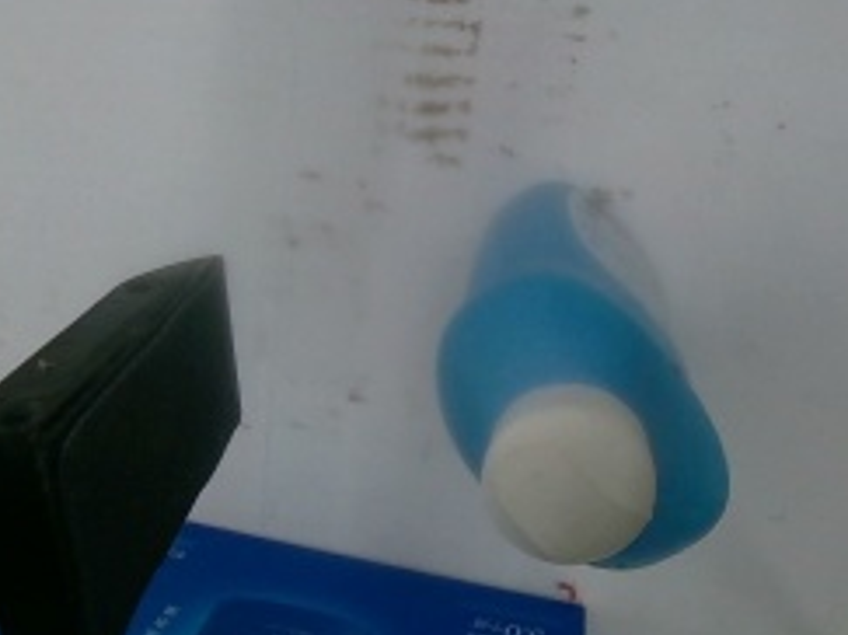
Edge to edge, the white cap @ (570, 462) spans 3.1 centimeters.
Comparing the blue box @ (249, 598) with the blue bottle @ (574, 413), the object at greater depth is the blue box.
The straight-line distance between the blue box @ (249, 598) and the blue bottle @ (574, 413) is 25.1 centimeters.
